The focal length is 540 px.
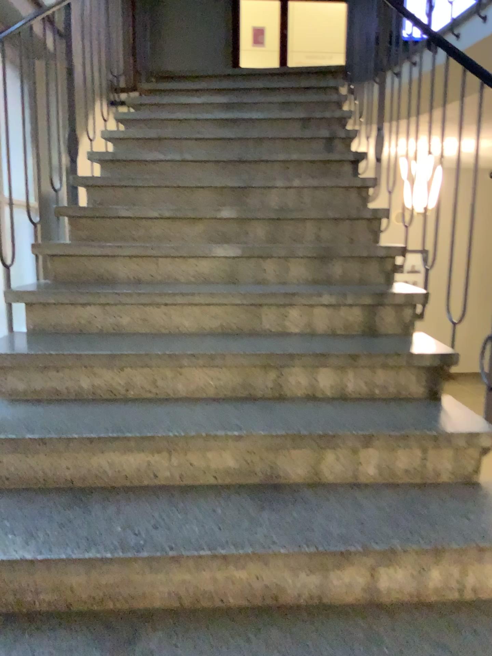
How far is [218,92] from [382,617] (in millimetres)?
3868

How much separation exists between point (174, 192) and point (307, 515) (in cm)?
195

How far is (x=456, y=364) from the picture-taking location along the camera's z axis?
189 cm

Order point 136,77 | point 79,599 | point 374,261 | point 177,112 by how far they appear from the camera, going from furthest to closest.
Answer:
1. point 136,77
2. point 177,112
3. point 374,261
4. point 79,599

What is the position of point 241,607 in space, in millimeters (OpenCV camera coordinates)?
(-10, 694, 1310)

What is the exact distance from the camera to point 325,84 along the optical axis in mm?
4309

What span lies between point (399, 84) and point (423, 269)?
0.96 meters

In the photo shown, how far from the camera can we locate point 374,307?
2072 millimetres

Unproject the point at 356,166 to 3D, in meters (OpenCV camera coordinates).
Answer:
(0.62, -0.86, 3.02)

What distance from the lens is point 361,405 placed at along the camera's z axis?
5.75 ft

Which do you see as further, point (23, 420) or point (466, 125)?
point (466, 125)

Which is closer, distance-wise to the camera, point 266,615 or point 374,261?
point 266,615

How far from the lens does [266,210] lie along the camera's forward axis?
9.01 feet

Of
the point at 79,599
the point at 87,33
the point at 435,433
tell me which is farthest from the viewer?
the point at 87,33

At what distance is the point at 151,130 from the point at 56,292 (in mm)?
1746

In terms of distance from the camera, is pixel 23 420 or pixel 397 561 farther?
pixel 23 420

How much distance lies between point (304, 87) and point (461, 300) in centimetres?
300

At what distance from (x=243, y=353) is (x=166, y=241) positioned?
2.80 ft

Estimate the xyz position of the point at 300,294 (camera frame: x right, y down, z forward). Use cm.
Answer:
(22, -10, 213)

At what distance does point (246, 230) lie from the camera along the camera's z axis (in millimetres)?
2615

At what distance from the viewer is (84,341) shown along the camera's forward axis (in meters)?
2.02

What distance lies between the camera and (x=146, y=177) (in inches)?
117

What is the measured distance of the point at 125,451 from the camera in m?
1.53
